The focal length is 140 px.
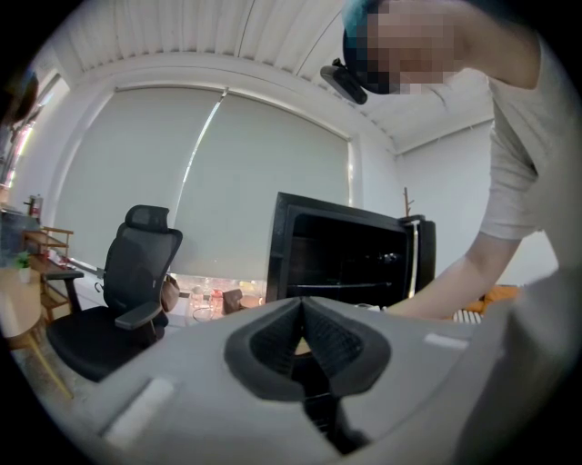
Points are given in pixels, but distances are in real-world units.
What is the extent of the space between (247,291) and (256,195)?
2.762 ft

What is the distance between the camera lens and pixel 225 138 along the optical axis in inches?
41.60

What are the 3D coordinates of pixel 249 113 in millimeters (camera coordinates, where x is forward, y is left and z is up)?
(1154, 483, 1259)

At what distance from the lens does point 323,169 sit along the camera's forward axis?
4.853 ft

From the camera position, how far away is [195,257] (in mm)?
919

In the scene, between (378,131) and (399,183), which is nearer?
(378,131)

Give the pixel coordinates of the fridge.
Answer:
(346, 259)

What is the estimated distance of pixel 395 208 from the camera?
1764 mm

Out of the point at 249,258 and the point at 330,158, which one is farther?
the point at 330,158

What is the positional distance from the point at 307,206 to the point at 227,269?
101.5 cm

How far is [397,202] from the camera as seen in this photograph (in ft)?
5.978

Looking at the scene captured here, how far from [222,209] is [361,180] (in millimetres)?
1528

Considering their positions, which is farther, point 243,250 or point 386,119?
point 386,119

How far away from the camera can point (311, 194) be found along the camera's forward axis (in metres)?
1.385

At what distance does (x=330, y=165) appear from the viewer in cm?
153.1

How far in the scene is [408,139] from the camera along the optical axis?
1.612m

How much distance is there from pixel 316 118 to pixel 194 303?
90.55 inches

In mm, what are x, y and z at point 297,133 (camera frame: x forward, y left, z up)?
(1375, -33, 1125)
